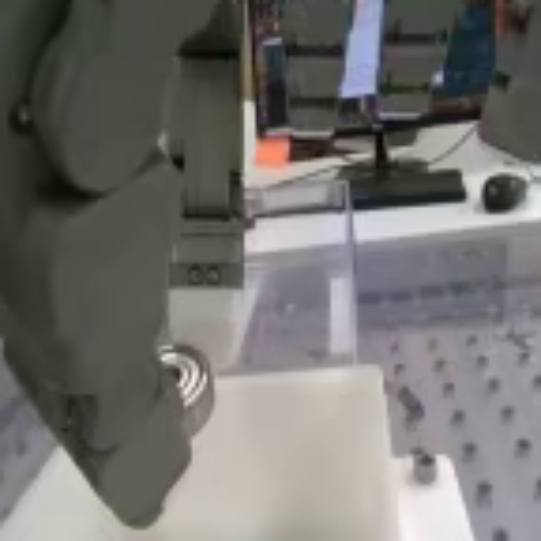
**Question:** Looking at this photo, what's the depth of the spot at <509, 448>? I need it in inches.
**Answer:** 9.0 in

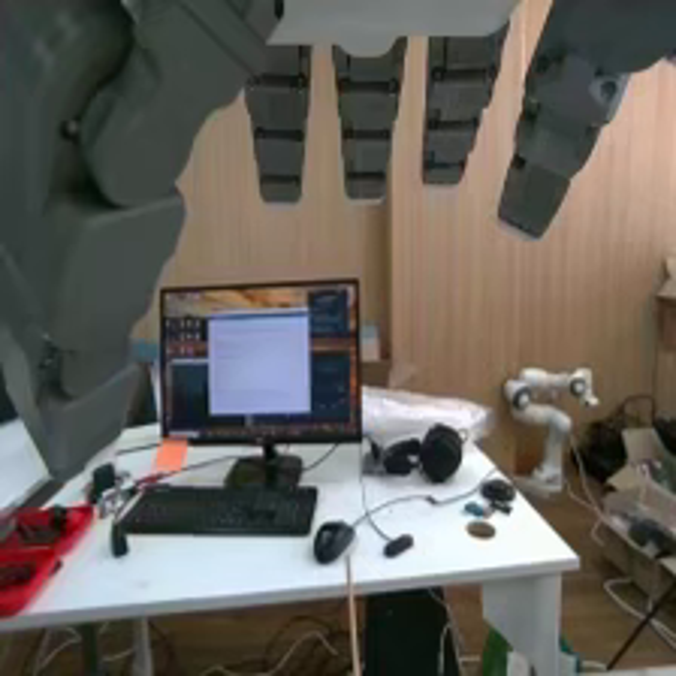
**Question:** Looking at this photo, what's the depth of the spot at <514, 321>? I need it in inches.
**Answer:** 102.1 in

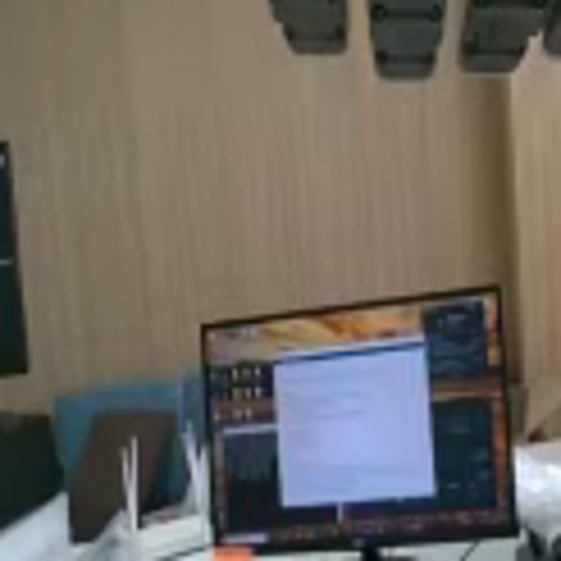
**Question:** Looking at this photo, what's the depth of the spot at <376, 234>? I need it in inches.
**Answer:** 104.3 in

